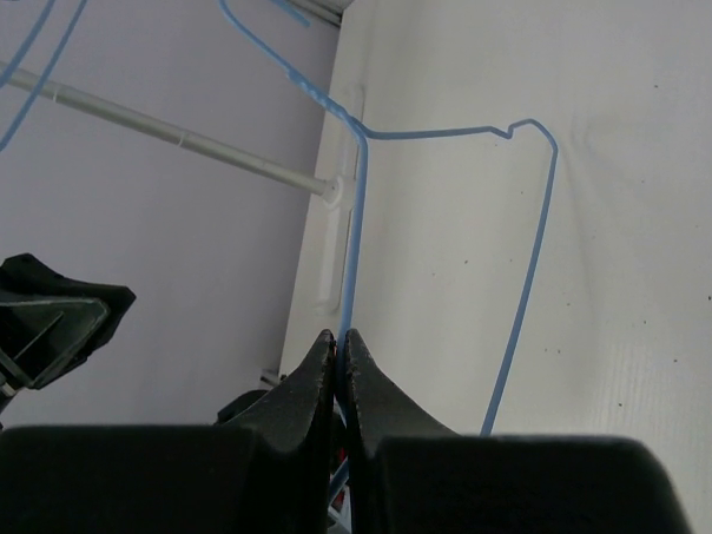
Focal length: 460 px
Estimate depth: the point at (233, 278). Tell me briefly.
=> From where the picture was taken, the point at (233, 278) is about 33.0 inches away.
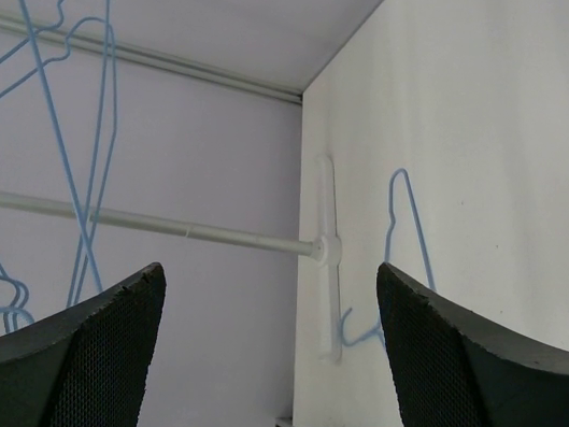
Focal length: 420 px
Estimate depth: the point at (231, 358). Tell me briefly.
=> From where the picture was taken, the point at (231, 358) is about 32.8 inches away.
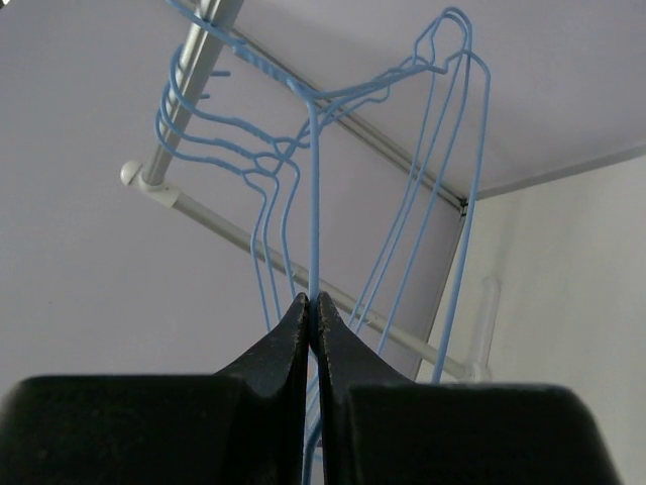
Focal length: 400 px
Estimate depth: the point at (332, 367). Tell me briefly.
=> From where the picture was taken, the point at (332, 367) is about 3.2 inches away.
